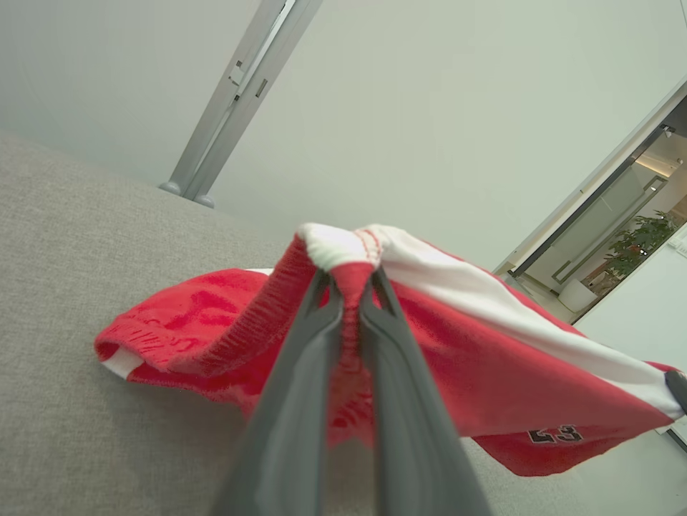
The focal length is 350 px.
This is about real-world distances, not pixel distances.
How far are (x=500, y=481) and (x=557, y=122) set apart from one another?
0.901 metres

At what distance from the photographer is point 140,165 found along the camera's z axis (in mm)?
632

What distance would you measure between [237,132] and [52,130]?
302mm

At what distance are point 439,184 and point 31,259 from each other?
844mm

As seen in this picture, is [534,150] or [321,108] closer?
[321,108]

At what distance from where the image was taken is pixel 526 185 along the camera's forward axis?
101.5 cm

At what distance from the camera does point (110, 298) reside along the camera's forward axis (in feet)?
0.763

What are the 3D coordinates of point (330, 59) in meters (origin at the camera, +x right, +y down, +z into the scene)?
(-0.024, -0.366, 0.629)

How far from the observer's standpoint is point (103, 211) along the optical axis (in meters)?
0.296

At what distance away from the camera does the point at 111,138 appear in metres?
0.586

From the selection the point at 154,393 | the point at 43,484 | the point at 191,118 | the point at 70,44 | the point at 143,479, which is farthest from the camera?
the point at 191,118

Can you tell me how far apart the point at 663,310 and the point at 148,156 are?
4312mm

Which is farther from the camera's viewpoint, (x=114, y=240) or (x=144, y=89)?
(x=144, y=89)

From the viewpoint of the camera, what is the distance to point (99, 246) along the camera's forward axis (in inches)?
10.22

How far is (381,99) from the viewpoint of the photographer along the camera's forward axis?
708mm

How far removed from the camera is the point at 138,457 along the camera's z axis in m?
0.177

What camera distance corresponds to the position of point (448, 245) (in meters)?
1.057

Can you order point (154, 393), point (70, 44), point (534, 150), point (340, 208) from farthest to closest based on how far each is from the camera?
point (534, 150), point (340, 208), point (70, 44), point (154, 393)

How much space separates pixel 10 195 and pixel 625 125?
4.475 ft

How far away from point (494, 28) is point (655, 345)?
149.39 inches

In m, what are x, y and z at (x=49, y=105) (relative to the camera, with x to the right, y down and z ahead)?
(-0.469, -0.243, 0.523)

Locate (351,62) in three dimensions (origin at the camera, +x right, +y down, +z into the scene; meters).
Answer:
(0.016, -0.369, 0.644)

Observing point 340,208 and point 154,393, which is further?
point 340,208
